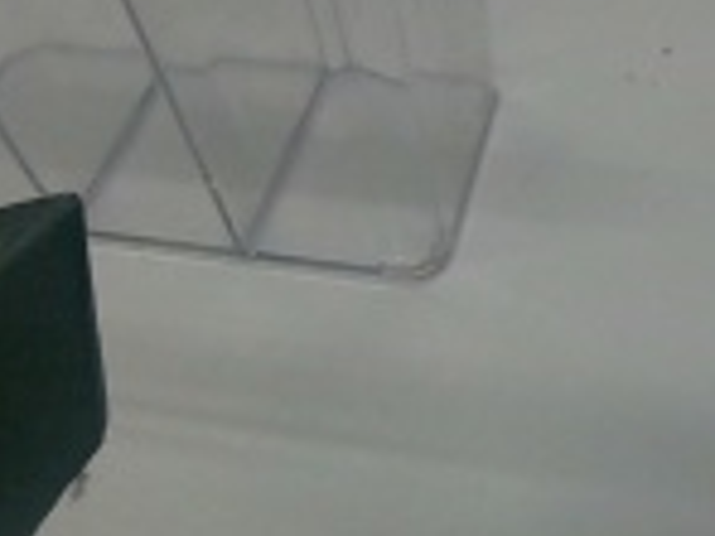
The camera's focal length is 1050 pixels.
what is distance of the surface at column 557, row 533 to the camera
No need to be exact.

18 cm.

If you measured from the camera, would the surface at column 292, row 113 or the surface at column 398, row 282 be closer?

The surface at column 292, row 113.

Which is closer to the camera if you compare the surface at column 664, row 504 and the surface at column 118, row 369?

The surface at column 664, row 504.

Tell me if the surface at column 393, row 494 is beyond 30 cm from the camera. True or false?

False.

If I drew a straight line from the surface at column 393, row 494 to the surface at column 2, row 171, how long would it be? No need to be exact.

11 cm.

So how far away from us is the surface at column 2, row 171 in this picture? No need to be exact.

23 cm.

